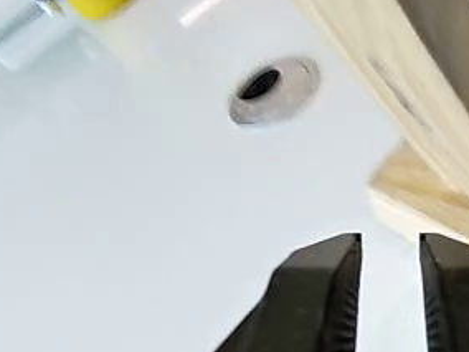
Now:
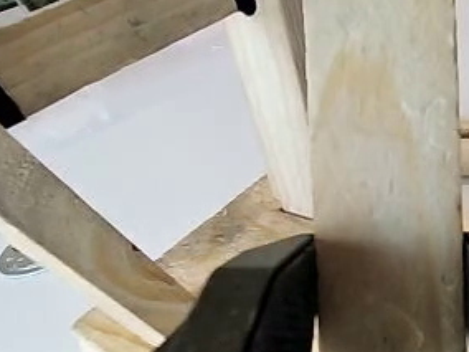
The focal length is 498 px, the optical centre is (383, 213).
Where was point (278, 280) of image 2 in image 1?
on the gripper
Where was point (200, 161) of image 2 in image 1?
out of view
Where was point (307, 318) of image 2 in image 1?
on the gripper
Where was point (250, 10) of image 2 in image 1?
out of view
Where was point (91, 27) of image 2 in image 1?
out of view
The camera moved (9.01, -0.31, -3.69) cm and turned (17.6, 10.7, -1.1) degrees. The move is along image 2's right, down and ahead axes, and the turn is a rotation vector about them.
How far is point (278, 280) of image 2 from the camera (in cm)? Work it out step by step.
Match in image 1: it moves with the camera, so can't triangulate
Estimated depth ~ 7.6 cm
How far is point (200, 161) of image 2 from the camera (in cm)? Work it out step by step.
Match in image 1: out of view, so can't triangulate
Estimated depth ~ 37.1 cm
